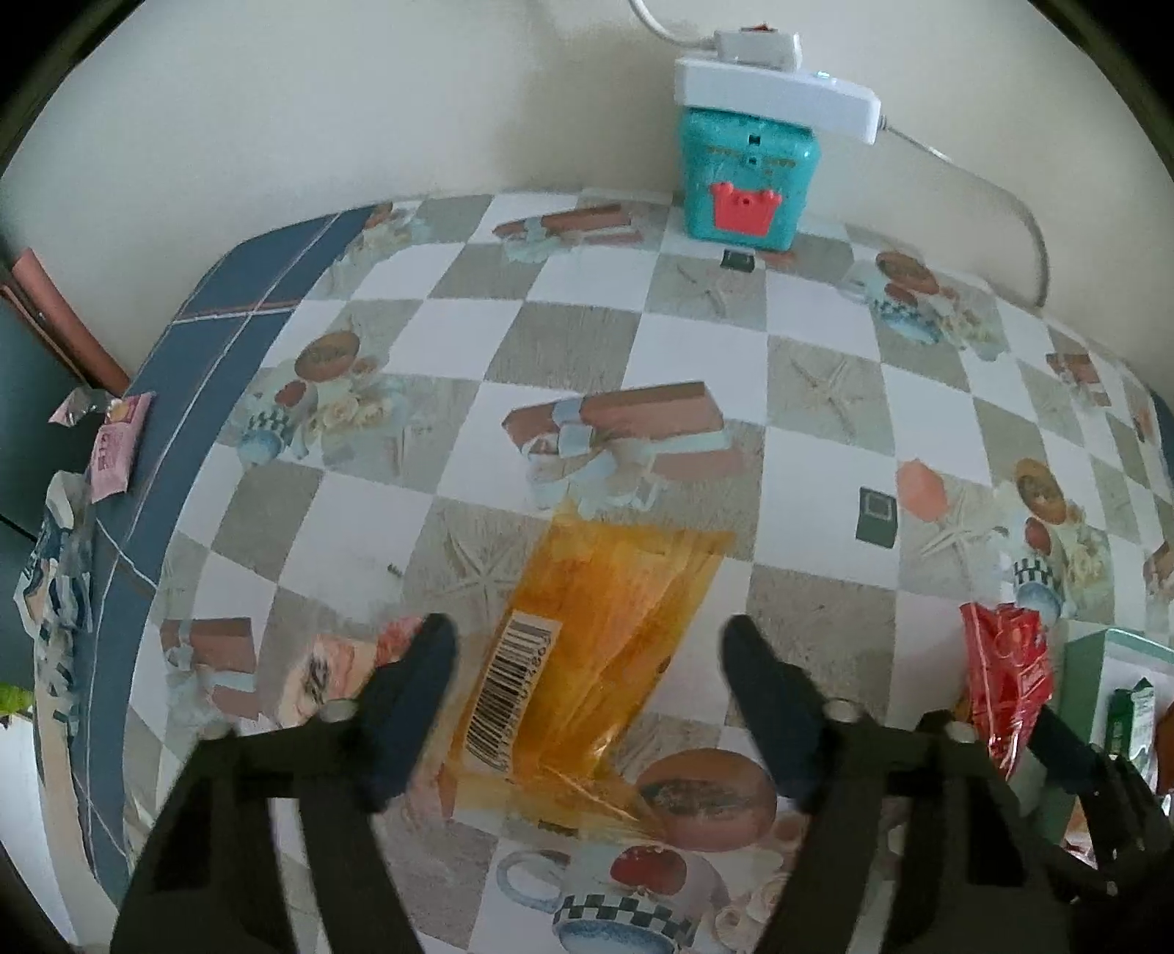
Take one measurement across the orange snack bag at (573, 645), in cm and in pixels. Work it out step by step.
Physical span ~ 4.7 cm
Opposite edges: (501, 620), (659, 675)
Span in the image = sqrt((659 - 501)**2 + (675 - 620)**2) = 167 px
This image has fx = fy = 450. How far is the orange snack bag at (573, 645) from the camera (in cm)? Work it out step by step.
Distance from the camera = focal length * physical span / span in the image = 450 * 4.7 / 167 = 12.7 cm
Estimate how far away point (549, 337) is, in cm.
21.6
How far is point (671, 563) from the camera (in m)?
0.126
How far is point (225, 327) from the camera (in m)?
0.276
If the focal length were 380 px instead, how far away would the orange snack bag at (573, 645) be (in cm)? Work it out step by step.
Distance from the camera = focal length * physical span / span in the image = 380 * 4.7 / 167 = 10.7 cm
